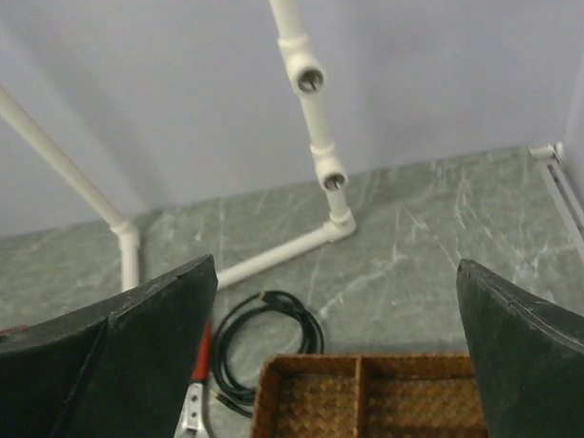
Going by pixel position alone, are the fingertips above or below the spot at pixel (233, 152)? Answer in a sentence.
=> The fingertips appear below the spot at pixel (233, 152) in the image.
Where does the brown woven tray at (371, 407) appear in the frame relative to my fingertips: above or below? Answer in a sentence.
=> The brown woven tray at (371, 407) appears below the fingertips in the frame.
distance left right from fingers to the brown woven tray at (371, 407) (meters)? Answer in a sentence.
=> With respect to the gripper tips, the lateral displacement of the brown woven tray at (371, 407) is 0.031 m right.
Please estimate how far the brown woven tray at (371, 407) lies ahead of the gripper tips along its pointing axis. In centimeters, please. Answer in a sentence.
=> Depth-wise, along the approach, the brown woven tray at (371, 407) lies in front of the fingers by 5.9 cm.
